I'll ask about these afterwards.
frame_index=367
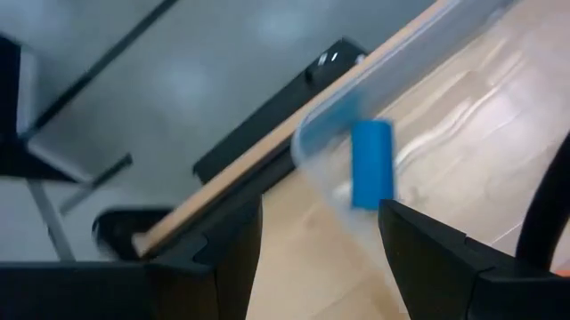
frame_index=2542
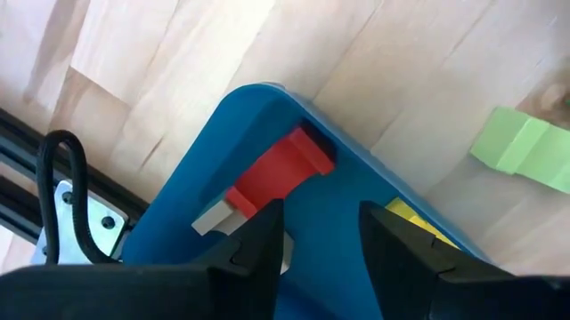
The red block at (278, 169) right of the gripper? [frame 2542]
No.
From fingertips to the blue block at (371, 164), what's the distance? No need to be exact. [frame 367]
10cm from the fingertips.
